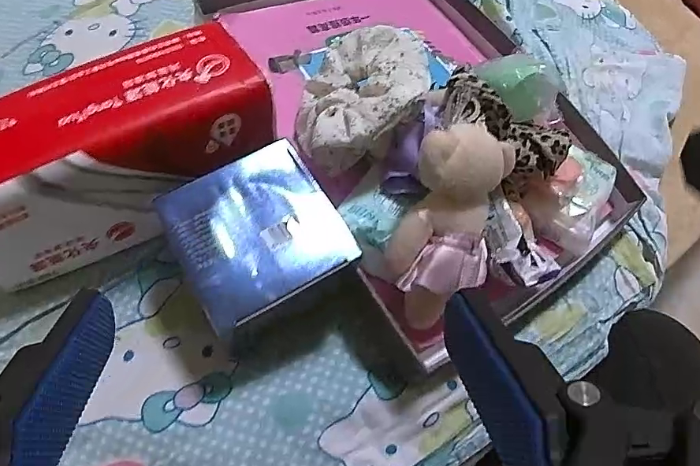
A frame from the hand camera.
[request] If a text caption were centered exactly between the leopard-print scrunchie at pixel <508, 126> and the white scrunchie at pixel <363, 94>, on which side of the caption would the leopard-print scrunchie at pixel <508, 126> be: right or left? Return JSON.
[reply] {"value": "right"}
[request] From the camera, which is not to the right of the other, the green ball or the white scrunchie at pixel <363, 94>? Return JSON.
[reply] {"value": "the white scrunchie"}
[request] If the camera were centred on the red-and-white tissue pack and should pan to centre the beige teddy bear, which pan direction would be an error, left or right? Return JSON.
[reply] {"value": "left"}
